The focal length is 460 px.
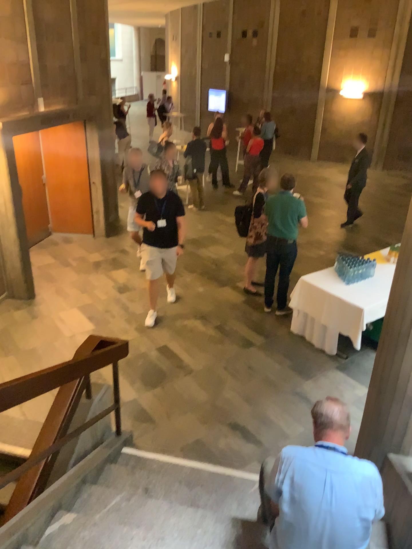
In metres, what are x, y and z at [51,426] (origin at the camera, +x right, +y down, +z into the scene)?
(-0.92, 0.95, 2.74)

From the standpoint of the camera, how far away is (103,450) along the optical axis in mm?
3367

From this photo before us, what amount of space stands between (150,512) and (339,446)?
1.30 metres

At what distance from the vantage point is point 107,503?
2832 millimetres

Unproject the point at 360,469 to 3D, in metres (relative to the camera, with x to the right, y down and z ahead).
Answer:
(0.71, 0.93, 2.10)

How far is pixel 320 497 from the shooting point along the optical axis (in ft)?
6.66

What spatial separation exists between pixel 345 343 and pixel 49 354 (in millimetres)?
3139

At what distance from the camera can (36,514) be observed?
2.47m

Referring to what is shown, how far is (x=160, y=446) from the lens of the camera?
383 cm

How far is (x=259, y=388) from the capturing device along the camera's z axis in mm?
4590

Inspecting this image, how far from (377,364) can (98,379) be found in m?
2.17

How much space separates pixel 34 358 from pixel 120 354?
165 cm

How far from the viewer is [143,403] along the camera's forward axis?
14.2 ft

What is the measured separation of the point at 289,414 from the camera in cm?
425

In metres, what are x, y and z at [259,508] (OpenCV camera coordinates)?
(0.27, 1.18, 2.24)

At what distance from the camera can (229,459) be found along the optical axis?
3723mm
